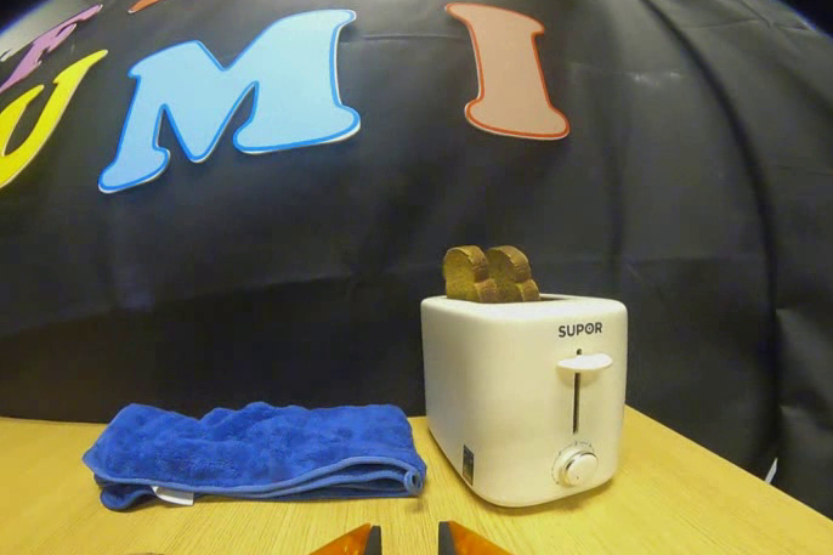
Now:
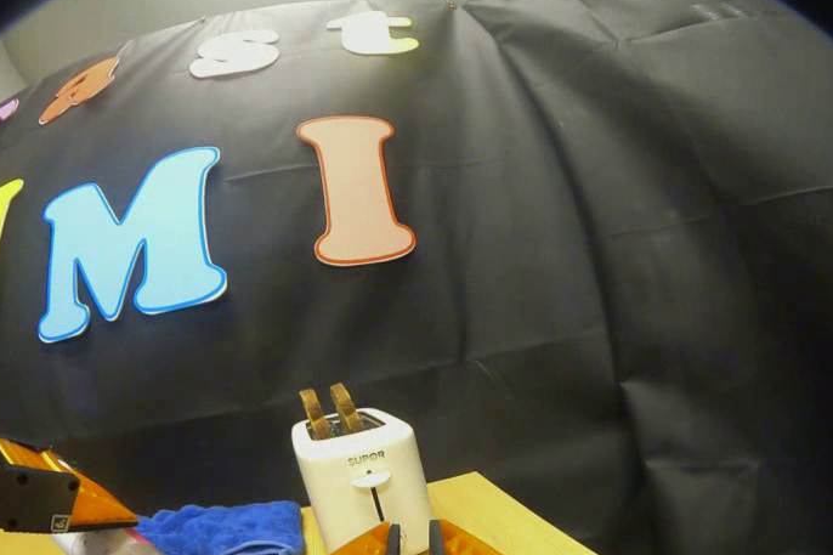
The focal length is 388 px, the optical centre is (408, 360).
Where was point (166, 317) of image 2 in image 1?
[273, 159]
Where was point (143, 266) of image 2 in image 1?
[251, 106]
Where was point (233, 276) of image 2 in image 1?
[367, 120]
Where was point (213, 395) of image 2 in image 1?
[319, 257]
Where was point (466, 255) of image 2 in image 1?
[624, 156]
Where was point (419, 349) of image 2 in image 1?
[574, 241]
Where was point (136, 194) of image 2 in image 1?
[249, 46]
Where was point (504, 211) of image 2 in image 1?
[661, 123]
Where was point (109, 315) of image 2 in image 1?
[197, 156]
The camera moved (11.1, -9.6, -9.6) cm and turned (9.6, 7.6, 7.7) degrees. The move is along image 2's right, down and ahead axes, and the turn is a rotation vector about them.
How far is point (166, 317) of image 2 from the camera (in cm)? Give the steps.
Match in image 1: (273, 159)
Lens distortion: too large to triangulate
Depth by eye: about 46.4 cm
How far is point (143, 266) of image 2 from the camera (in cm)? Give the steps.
Match in image 1: (251, 106)
Lens distortion: too large to triangulate
Depth by eye: about 45.3 cm
